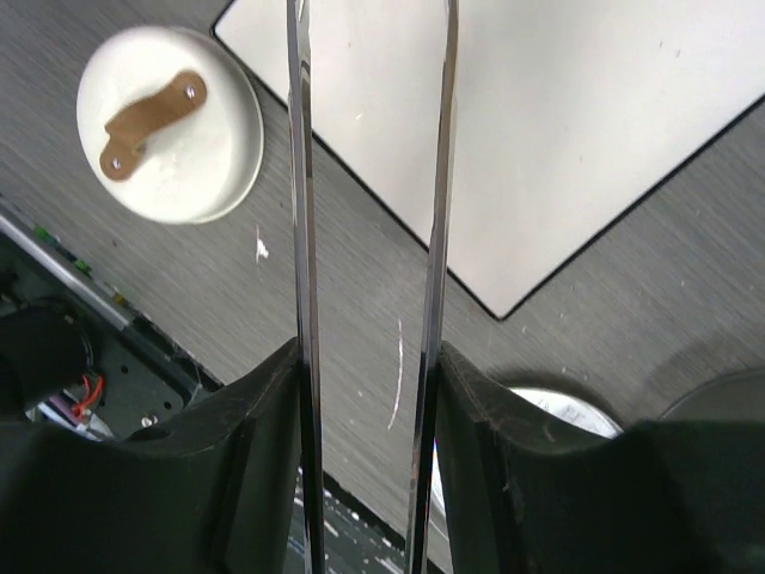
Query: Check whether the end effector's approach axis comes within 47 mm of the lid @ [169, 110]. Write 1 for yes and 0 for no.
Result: 0
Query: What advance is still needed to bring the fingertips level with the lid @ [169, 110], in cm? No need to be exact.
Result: Approximately 15 cm.
